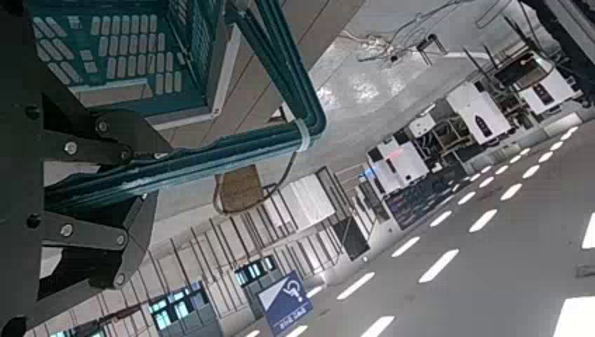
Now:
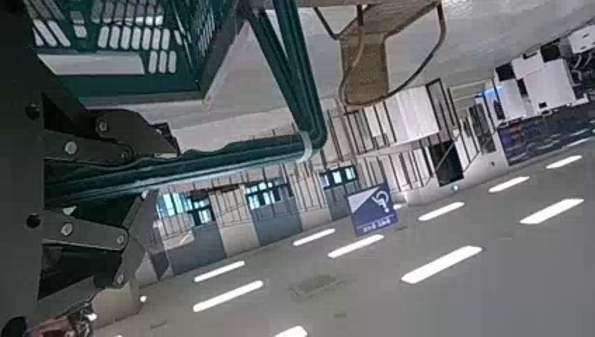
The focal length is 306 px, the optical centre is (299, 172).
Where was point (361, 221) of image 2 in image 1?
[276, 317]
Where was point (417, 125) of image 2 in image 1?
[315, 209]
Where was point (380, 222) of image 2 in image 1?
[296, 313]
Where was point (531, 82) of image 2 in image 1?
[395, 160]
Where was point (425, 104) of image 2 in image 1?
[319, 190]
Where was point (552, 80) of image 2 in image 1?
[409, 158]
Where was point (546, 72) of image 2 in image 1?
[403, 152]
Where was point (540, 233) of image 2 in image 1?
[436, 289]
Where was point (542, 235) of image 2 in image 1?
[437, 290]
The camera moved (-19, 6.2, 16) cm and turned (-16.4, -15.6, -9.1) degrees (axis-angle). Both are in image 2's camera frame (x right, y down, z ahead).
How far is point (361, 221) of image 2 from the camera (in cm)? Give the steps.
Match in image 1: (276, 317)
Lens distortion: small
Without the rotation = (276, 317) rotated by (16.4, 15.6, 9.1) degrees = (344, 222)
Shift in x = 344 - 361 = -17 px
Pixels from centre = 344 - 299 = 45 px
Depth = (focal length × move right - pixels from centre × move ahead) / shift = (306 × (-19) - 45 × 16) / (-17) = (-5814 - 720) / (-17) = -6534 / (-17) = 384.4 cm
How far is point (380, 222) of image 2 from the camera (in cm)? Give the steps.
Match in image 1: (296, 313)
Lens distortion: small
Without the rotation = (296, 313) rotated by (16.4, 15.6, 9.1) degrees = (363, 223)
Shift in x = 363 - 380 = -17 px
Pixels from centre = 363 - 299 = 64 px
Depth = (focal length × move right - pixels from centre × move ahead) / shift = (306 × (-19) - 64 × 16) / (-17) = (-5814 - 1024) / (-17) = -6838 / (-17) = 402.2 cm
